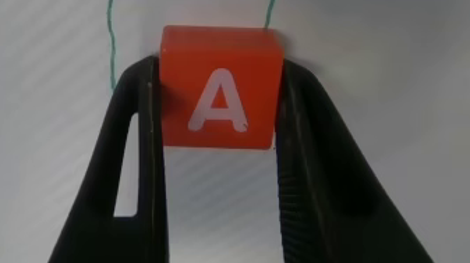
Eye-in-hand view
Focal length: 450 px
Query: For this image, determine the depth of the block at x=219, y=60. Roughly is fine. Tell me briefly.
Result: 0.11 meters, roughly.
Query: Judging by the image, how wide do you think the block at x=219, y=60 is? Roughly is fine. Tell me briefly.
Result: Looks like 0.03 meters.
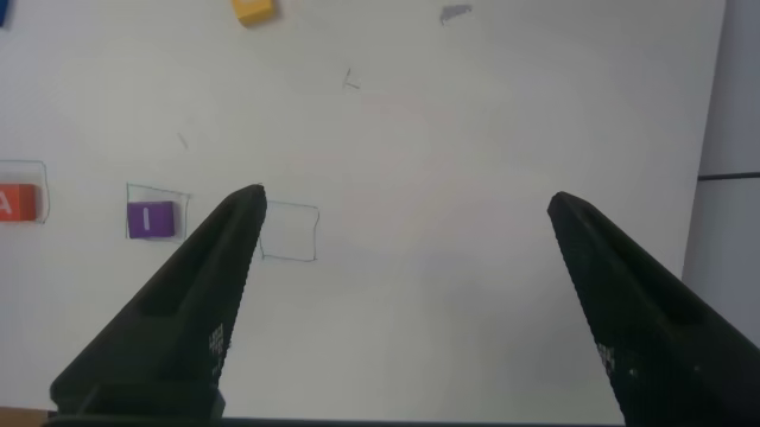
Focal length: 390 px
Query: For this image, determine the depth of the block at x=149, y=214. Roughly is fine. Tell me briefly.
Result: 0.31 meters, roughly.
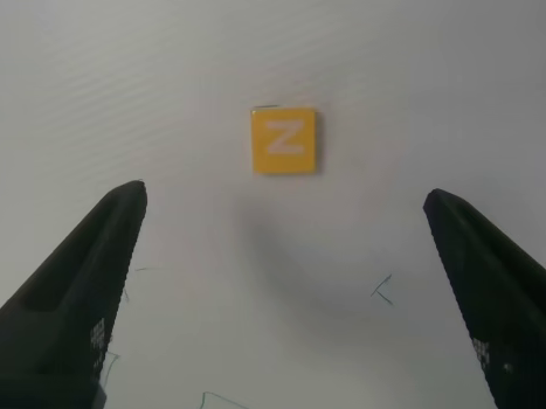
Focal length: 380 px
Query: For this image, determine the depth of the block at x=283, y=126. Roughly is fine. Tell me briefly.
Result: 0.18 meters, roughly.
